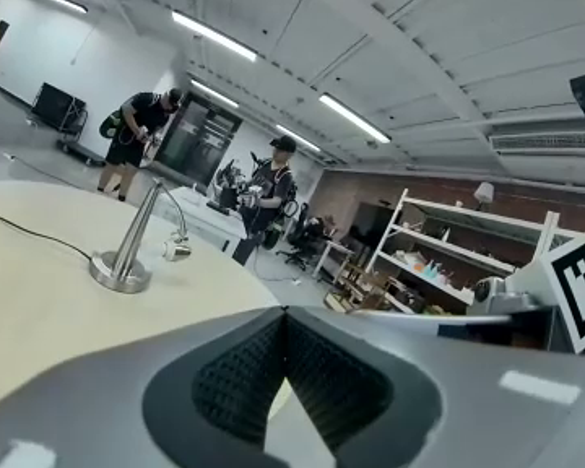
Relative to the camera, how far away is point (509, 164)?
7.648ft

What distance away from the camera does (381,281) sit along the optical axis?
3.54 m

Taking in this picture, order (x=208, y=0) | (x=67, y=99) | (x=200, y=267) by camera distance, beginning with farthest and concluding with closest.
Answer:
(x=67, y=99) → (x=208, y=0) → (x=200, y=267)

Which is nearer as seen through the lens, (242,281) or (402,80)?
(242,281)

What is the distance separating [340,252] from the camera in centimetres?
502.8

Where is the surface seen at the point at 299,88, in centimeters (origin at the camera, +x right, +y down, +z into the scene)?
(14.2, -251.0, 375.9)

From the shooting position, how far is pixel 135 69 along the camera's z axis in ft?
11.33

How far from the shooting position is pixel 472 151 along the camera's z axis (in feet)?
9.91

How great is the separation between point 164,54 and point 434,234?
557.5 centimetres

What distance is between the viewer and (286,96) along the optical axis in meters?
4.37

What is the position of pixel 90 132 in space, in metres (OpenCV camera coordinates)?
(-3.903, -1.800, 3.585)

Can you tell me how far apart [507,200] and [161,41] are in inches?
248.04

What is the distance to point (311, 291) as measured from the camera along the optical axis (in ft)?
12.71

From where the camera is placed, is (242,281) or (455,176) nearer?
(242,281)

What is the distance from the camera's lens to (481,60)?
1.51 meters

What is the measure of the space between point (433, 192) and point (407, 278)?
4.986 feet

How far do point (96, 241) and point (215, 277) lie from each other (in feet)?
1.32

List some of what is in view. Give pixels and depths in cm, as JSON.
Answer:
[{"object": "lamp", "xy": [132, 251], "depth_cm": 51.3}]
